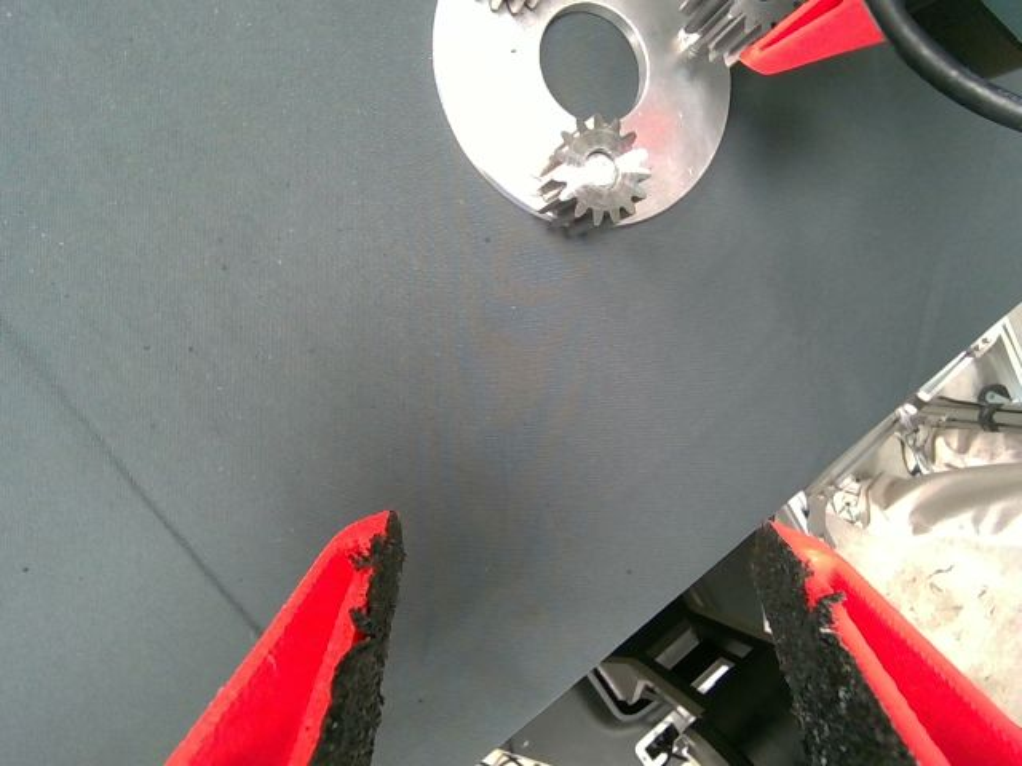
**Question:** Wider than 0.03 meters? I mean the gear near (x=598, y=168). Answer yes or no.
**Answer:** Yes.

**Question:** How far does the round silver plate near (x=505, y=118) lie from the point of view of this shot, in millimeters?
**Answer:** 253 millimeters.

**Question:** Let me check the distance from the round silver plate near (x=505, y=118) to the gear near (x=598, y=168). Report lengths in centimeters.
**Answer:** 4.4 centimeters.

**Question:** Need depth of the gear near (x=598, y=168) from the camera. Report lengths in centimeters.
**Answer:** 24.6 centimeters.

